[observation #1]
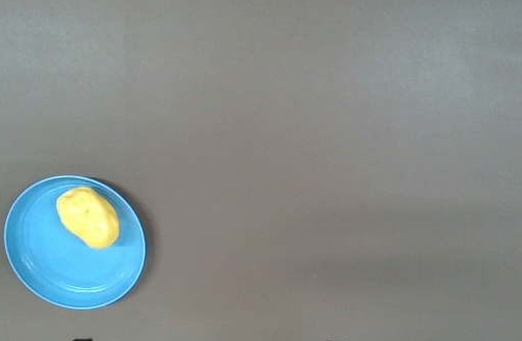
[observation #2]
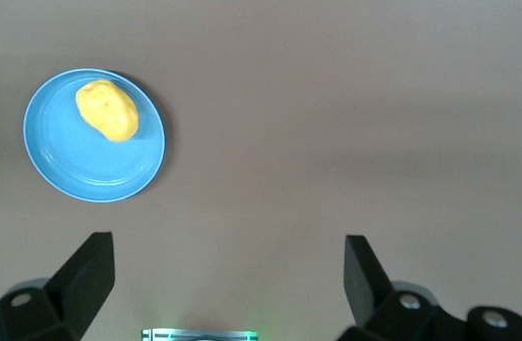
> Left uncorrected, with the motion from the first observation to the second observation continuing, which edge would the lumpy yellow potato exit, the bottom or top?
top
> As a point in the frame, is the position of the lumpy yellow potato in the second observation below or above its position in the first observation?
above
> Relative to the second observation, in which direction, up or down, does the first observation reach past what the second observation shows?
up
